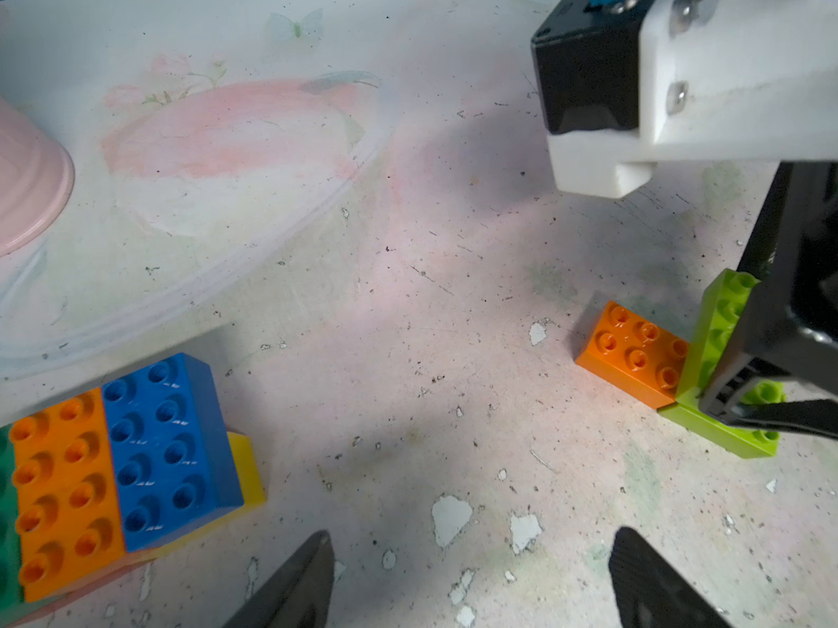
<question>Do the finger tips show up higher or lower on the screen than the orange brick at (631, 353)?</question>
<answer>lower</answer>
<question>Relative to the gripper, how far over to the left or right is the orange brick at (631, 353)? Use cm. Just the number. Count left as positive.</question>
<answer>-7.8</answer>
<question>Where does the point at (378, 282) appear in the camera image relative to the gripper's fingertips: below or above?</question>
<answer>above</answer>
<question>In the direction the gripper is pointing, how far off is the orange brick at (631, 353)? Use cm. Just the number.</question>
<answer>8.9</answer>
